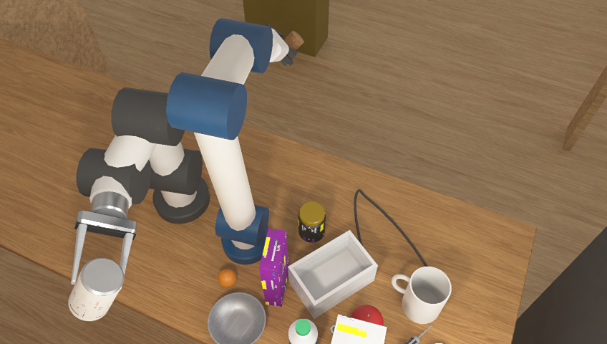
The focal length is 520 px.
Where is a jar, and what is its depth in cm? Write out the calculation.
Pixel: (311, 221)
Edge pixels: (298, 222), (325, 222)
Span in the image = 325 - 298 = 27 px
True span ≈ 6.2 cm
Distance = focal length × true span / span in the image = 520 × 6.2 / 27 = 119.4 cm
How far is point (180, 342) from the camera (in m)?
1.890
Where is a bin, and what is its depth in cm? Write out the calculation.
Pixel: (331, 274)
Edge pixels: (298, 294), (366, 250)
Span in the image = √((366 - 298)² + (294 - 250)²) = 81 px
True span ≈ 18.1 cm
Distance = focal length × true span / span in the image = 520 × 18.1 / 81 = 116.2 cm
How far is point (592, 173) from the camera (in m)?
2.304
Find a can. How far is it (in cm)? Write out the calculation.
Pixel: (96, 289)
Edge pixels: (81, 319), (110, 259)
Span in the image = √((110 - 81)² + (319 - 259)²) = 67 px
True span ≈ 12.3 cm
Distance = focal length × true span / span in the image = 520 × 12.3 / 67 = 95.5 cm
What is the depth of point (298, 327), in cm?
101.3
